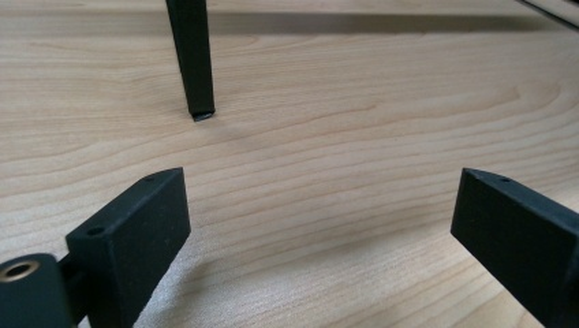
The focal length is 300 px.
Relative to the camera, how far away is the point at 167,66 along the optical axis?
181mm
